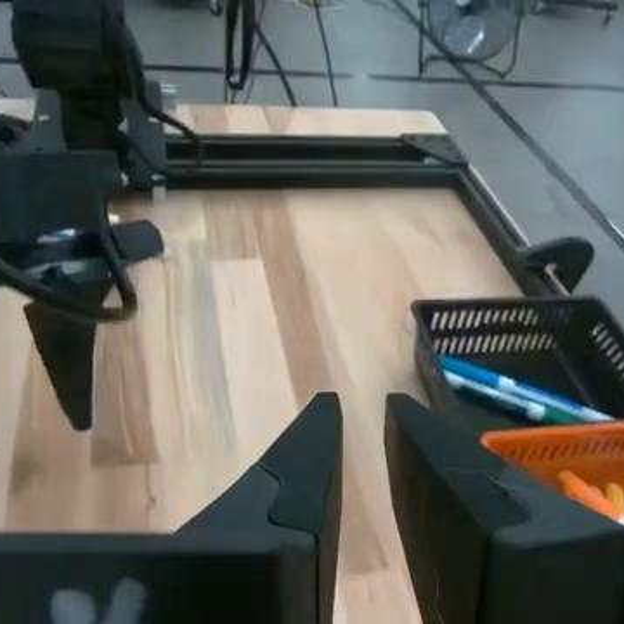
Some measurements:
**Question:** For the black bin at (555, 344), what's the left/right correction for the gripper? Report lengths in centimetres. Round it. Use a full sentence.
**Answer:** The side offset from the fingertips to the black bin at (555, 344) works out to 18 centimetres right.

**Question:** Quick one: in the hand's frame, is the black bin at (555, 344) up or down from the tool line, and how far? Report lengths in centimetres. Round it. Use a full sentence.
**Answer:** The TCP, moving up or down in the gripper's frame to center on the black bin at (555, 344), needs to go 12 centimetres down.

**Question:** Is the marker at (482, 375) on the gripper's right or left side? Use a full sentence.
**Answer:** From the hand's current position, the marker at (482, 375) is to the right.

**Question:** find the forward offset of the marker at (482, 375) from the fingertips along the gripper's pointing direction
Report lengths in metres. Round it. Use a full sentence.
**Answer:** Counting only the direction the gripper points, the marker at (482, 375) is ahead of the jaw tips by 0.27 metres.

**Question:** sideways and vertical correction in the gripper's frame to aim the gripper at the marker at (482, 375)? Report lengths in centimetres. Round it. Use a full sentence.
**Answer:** The sideways and vertical offset from the gripper's axis to the marker at (482, 375) is 11 centimetres right and 13 centimetres down.

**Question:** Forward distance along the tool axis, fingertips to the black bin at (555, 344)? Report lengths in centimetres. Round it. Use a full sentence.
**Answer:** To be level with the black bin at (555, 344), the gripper must still advance 31 centimetres.

